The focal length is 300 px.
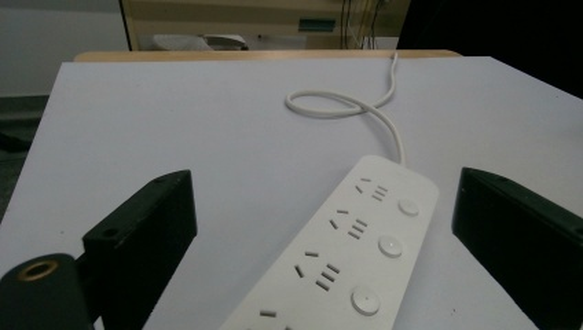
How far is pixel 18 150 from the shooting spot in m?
1.072

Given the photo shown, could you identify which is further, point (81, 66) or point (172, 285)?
point (81, 66)

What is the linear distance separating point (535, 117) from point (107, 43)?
4.543 ft

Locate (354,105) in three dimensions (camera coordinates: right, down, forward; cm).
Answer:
(8.0, -7.7, 38.4)

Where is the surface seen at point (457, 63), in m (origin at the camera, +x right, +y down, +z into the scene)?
(0.335, -0.205, 0.601)

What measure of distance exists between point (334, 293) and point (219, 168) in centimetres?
15.2

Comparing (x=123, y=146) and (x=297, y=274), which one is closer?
(x=297, y=274)

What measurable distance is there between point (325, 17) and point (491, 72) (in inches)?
42.56

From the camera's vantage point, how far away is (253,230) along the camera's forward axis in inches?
8.52

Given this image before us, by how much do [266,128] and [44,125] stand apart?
20.9 centimetres

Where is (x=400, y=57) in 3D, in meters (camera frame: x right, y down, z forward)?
(0.229, -0.227, 0.623)

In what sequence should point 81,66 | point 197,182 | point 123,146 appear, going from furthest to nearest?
point 81,66 > point 123,146 > point 197,182

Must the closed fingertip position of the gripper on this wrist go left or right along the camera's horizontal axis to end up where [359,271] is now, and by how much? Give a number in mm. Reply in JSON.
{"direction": "right", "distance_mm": 28}

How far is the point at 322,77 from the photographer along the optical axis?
17.44 inches

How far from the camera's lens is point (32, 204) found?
210 millimetres

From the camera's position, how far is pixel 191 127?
30.5cm

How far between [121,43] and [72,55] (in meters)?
0.186

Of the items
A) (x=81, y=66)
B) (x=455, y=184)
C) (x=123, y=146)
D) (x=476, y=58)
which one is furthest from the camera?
(x=476, y=58)

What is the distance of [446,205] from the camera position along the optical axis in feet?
0.875

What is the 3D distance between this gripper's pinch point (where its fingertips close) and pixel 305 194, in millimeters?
140

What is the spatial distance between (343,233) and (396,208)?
0.049 m

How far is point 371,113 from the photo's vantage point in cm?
37.5

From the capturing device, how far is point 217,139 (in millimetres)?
294

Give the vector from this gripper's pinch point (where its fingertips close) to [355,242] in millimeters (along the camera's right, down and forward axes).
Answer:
(29, 40, 68)

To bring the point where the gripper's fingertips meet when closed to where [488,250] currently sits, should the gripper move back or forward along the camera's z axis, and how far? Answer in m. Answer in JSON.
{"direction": "back", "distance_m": 0.030}

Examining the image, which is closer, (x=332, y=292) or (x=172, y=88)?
(x=332, y=292)

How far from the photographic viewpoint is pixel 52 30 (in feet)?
3.562
